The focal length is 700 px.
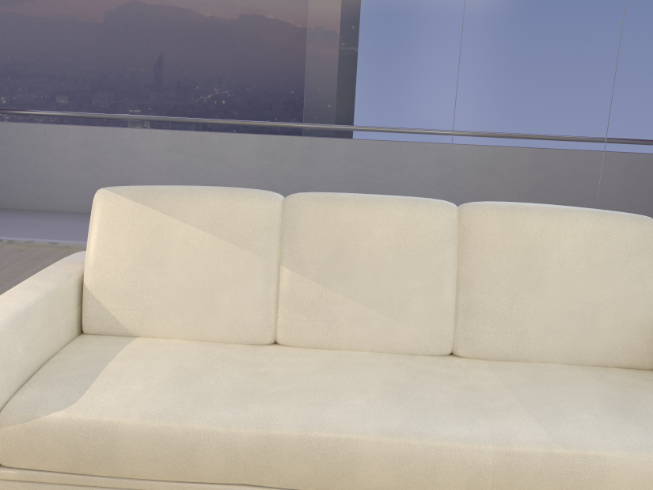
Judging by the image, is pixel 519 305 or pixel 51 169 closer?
pixel 519 305

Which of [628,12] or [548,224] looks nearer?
[548,224]

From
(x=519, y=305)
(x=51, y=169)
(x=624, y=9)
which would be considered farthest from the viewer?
(x=51, y=169)

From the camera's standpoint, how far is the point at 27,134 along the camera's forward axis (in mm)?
5862

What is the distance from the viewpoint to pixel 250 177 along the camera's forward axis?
5.89 m

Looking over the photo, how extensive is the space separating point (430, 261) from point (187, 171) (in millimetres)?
3998

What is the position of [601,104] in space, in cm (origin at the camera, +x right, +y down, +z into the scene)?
(178, -91, 462)

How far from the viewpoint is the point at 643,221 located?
2294mm

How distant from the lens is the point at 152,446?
5.70ft

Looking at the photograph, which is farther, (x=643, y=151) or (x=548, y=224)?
(x=643, y=151)

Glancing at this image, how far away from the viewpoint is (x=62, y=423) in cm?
175

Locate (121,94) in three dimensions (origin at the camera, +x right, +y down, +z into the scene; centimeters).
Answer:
(-275, -201, 932)

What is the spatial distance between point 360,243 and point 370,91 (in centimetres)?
259

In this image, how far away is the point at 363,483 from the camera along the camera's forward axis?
174cm

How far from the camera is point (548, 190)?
15.6 feet

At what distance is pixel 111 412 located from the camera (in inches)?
69.5

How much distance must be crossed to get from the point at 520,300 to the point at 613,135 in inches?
113

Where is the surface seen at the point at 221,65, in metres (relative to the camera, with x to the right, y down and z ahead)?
(-1.53, -2.61, 10.15)

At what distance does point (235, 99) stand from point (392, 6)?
20.3 ft

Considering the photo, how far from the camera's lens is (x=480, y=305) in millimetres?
2241

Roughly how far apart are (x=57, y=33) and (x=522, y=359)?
8111 mm

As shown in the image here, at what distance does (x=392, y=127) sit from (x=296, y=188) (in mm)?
1429

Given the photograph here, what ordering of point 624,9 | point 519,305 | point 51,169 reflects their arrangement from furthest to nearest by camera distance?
point 51,169
point 624,9
point 519,305
